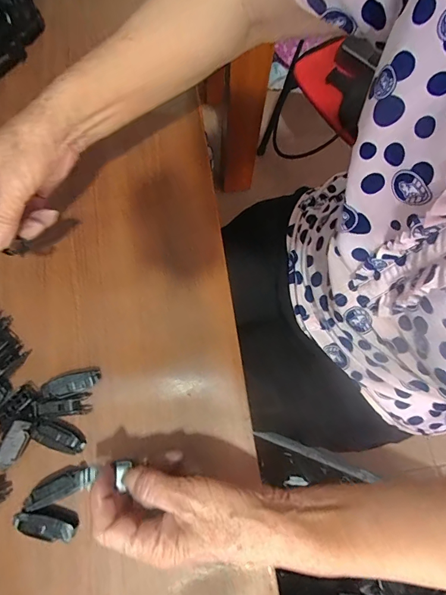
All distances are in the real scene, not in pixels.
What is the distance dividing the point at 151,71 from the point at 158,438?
323 mm

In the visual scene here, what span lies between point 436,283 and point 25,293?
368 mm

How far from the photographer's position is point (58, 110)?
29.1cm

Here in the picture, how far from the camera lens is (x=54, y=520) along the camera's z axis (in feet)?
0.969

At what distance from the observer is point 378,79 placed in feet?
0.843

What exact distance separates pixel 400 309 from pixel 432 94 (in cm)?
17.0

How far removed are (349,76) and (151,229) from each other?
0.755m

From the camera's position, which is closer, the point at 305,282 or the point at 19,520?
the point at 19,520

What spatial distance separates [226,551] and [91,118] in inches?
13.35

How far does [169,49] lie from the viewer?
32.1cm

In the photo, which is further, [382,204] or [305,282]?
[305,282]

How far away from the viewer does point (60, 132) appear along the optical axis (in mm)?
293

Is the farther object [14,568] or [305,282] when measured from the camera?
[305,282]

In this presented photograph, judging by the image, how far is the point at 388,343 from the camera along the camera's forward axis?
35.6 centimetres

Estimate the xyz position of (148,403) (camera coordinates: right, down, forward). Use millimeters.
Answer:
(-68, 97, 339)

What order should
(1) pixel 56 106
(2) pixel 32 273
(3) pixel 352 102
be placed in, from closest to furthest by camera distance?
(1) pixel 56 106
(2) pixel 32 273
(3) pixel 352 102

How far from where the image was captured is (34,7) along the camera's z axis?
0.480 meters

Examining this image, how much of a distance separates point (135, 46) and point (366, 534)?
1.339 feet

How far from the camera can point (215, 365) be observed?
1.161ft

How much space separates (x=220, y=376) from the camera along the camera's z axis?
0.351 m

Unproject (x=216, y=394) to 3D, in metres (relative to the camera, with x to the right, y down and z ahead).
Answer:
(-0.006, 0.091, 0.347)

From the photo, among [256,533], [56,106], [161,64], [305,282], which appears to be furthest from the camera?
[305,282]

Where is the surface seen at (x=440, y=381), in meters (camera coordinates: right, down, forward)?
(0.185, 0.072, 0.315)
